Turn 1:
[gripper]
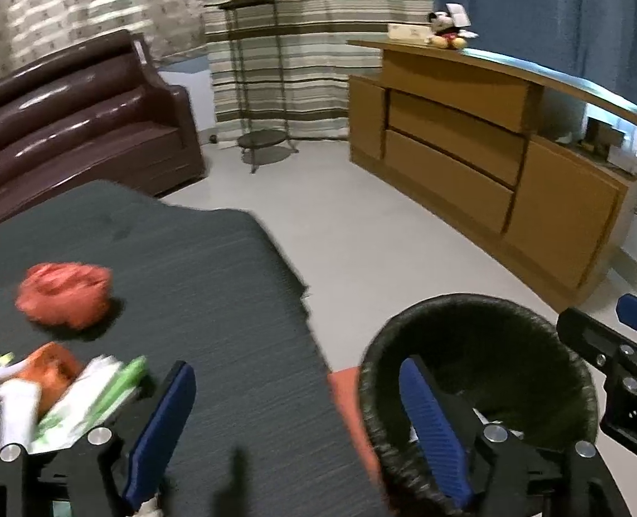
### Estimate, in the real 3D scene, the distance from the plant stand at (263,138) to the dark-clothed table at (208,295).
173.5 cm

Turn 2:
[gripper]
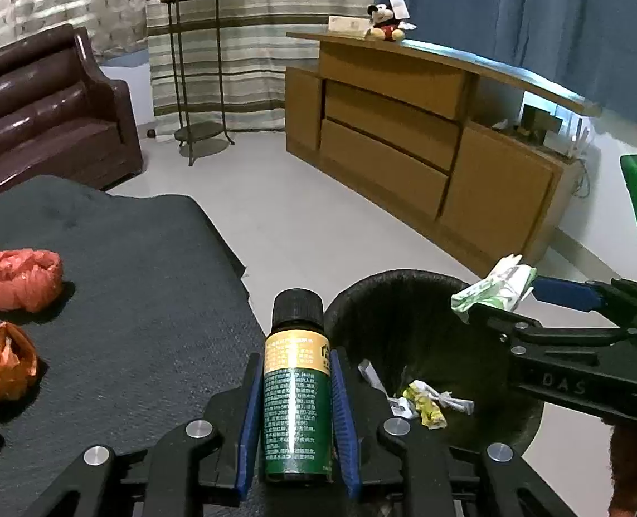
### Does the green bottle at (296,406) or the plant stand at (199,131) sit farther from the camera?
the plant stand

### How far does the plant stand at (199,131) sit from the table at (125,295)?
175.8 cm

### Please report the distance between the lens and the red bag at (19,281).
16.4 cm

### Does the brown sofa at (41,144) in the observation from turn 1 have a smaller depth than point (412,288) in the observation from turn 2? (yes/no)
no

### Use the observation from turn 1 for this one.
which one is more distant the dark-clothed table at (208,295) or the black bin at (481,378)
the black bin

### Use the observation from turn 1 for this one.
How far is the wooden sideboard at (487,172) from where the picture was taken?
101.4 cm

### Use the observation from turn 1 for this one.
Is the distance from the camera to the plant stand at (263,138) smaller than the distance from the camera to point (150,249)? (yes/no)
no

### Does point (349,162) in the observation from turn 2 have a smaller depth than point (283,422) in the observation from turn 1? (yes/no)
no

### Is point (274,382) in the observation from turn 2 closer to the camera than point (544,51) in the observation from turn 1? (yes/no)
yes

